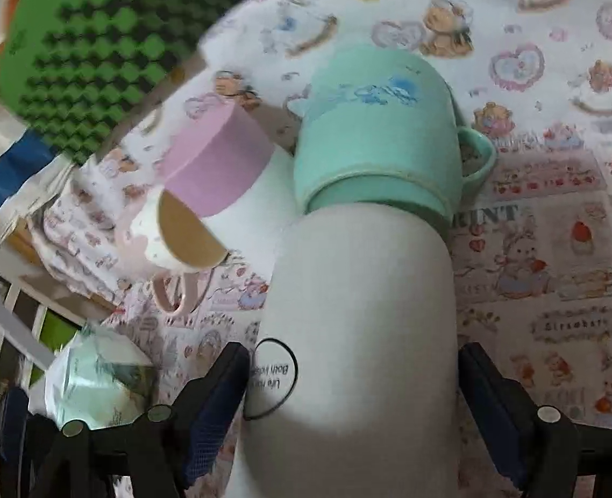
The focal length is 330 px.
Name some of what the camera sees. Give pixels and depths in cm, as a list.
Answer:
- grey-white mug (359, 358): 8.4 cm
- mint mug (381, 132): 12.6 cm

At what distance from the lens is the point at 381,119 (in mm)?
128

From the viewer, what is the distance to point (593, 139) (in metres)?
0.142

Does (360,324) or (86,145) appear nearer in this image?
(360,324)

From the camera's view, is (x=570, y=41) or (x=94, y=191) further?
(x=94, y=191)

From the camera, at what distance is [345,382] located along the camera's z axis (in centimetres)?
8.1

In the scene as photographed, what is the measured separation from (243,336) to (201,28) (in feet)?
0.686

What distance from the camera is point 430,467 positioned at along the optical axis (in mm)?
72

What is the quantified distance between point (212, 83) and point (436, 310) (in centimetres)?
18.5

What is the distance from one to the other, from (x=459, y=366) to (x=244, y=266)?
19.4 cm

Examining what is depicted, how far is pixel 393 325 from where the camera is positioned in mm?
88

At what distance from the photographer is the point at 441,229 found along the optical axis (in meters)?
0.138

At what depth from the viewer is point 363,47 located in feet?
0.503

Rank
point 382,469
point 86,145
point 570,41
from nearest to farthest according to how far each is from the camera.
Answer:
point 382,469 → point 570,41 → point 86,145

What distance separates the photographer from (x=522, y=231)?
5.76 inches

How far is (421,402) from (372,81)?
0.135 metres

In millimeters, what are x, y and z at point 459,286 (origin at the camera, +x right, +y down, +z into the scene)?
(77, 19, 153)

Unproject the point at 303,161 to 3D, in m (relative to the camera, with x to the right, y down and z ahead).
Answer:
(-0.002, -0.040, 0.149)
